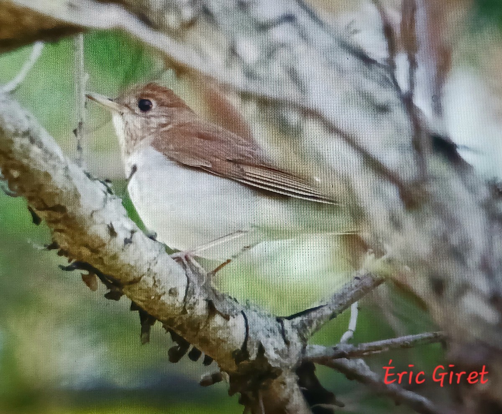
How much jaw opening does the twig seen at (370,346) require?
About 0.2 in.
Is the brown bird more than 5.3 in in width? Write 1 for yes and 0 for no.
0
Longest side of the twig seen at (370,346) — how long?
About 2.6 in.
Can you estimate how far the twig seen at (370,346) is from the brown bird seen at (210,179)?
About 4.3 in.
